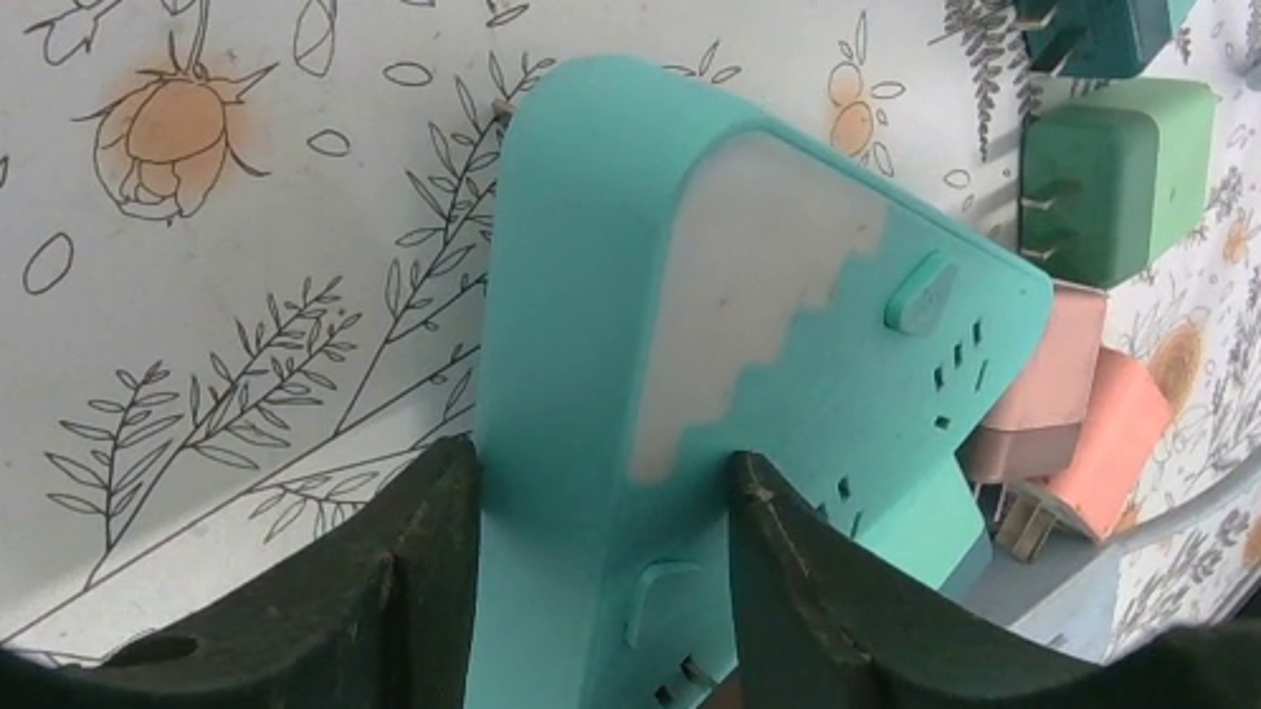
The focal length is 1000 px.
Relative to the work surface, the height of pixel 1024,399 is 3 cm.
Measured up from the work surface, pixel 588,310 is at 4 cm.
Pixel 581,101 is 3 cm above the work surface.
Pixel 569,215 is 4 cm above the work surface.
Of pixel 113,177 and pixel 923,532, pixel 113,177 is lower.
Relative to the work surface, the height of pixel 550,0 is 0 cm.
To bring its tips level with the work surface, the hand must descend 3 cm.
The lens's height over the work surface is 14 cm.
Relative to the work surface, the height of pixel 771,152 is 5 cm.
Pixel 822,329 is 4 cm above the work surface.
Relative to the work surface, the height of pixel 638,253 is 5 cm.
